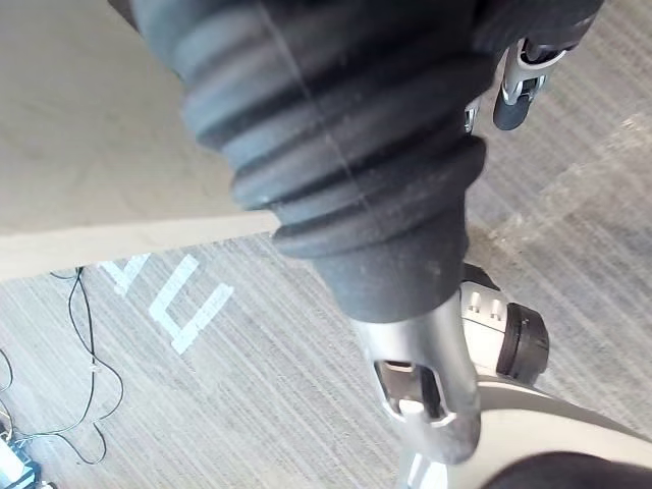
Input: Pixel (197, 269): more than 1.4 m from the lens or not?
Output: no
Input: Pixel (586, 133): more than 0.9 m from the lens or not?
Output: no
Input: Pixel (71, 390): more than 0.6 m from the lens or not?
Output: yes
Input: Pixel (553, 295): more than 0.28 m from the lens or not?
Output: yes
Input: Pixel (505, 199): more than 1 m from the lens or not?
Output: no
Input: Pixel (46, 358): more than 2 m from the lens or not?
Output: no
